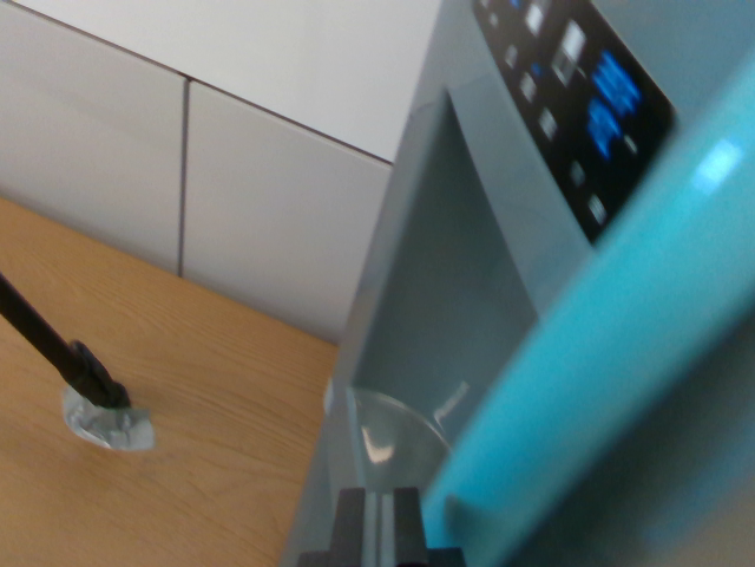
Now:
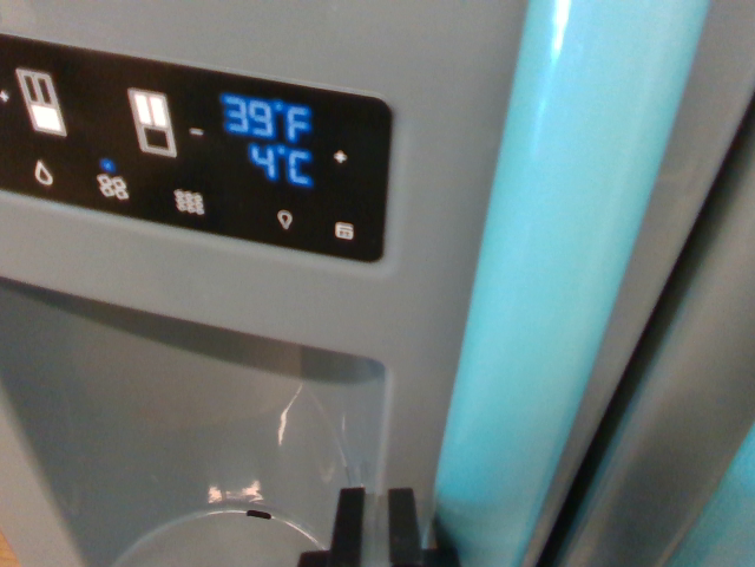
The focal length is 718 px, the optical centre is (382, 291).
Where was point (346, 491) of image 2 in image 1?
on the gripper
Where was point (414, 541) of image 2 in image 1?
on the gripper
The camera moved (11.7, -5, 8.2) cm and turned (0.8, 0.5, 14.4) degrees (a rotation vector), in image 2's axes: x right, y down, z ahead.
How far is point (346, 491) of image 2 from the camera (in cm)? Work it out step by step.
Match in image 1: it moves with the camera, so can't triangulate
Depth by eye ~ 14.7 cm
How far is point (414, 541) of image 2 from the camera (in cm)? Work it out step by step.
Match in image 1: it moves with the camera, so can't triangulate
Depth by eye ~ 12.2 cm
